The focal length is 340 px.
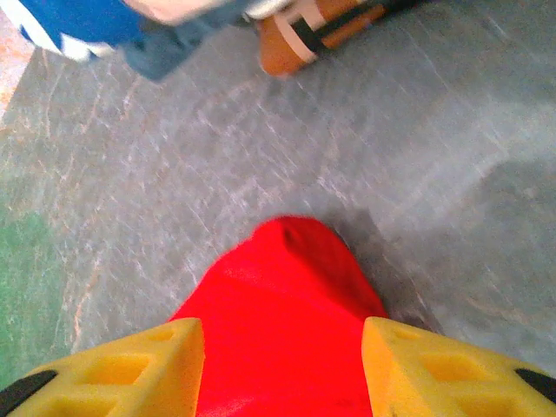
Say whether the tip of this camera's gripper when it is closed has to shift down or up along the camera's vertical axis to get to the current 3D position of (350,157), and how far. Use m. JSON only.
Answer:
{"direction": "up", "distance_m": 0.058}

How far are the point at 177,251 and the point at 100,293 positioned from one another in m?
0.116

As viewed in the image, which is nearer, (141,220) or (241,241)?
(241,241)

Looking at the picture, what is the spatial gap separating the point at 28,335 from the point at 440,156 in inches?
18.50

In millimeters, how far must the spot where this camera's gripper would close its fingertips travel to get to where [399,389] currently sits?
35

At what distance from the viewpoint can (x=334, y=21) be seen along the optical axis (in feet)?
0.440

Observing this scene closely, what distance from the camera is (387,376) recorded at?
0.074 meters

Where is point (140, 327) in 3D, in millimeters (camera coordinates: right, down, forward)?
(-111, 96, 265)

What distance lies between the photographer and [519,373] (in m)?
0.063

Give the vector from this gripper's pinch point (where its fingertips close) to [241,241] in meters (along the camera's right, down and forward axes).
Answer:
(-0.025, -0.014, 0.110)

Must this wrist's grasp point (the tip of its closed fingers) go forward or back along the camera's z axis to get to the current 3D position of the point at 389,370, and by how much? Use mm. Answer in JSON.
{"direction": "back", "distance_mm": 21}

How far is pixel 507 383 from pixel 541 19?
5.01 inches

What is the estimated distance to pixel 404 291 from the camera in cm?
15.1

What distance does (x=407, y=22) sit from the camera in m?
0.146

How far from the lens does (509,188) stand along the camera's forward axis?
0.420 ft

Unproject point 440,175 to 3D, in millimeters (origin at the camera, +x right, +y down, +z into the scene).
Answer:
(66, -12, 142)

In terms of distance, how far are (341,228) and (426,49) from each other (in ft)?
0.286

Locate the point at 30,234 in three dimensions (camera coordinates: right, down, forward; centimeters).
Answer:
(-27.9, 3.2, 37.4)

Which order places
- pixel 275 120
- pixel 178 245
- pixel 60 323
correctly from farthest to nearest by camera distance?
1. pixel 60 323
2. pixel 178 245
3. pixel 275 120

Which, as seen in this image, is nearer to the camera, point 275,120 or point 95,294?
point 275,120

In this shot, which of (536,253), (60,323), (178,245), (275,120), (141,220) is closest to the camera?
(536,253)

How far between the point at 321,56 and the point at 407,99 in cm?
5.0

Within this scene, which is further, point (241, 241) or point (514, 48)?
point (241, 241)

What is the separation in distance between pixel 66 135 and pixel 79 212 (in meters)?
0.076

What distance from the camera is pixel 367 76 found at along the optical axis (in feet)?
0.514

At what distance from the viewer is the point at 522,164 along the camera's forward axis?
0.412ft

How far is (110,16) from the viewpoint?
0.323 feet
